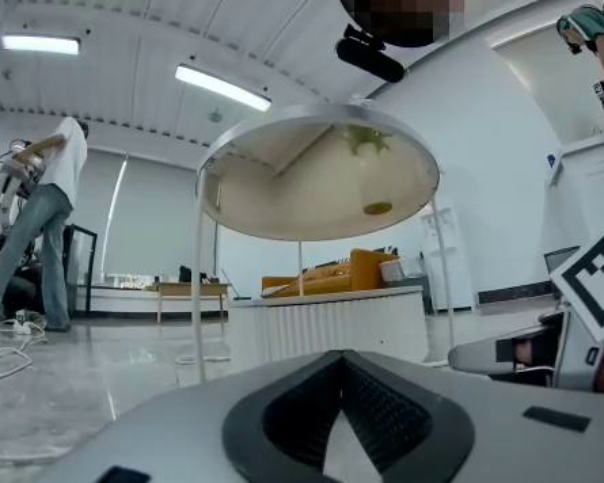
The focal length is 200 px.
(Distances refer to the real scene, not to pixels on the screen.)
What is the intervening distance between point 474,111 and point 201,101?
323.8cm

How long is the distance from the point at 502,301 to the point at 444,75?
7.316 ft

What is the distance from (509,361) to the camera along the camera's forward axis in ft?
0.327

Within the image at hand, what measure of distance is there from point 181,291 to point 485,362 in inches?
102.68

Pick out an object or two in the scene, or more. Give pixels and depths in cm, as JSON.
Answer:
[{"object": "side table", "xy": [319, 178], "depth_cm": 40.8}]

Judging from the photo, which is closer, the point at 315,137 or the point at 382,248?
the point at 315,137

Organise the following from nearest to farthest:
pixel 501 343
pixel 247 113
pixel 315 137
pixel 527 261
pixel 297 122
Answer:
pixel 501 343
pixel 297 122
pixel 315 137
pixel 527 261
pixel 247 113

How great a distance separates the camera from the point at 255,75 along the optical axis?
2.034m

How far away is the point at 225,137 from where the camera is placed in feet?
0.957

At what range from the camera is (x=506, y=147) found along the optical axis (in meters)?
1.039

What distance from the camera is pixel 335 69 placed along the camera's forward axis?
2.078 metres

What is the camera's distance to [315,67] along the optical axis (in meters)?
2.064

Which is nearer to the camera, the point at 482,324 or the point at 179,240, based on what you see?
the point at 482,324

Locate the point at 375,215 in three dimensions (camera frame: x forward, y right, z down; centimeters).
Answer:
(61.0, 22.7, -8.5)

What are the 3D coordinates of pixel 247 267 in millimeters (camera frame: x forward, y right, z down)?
(3434, -916, 439)

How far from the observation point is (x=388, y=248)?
6.126 ft

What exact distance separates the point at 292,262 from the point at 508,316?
9.298ft

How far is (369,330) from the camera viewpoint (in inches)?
10.58
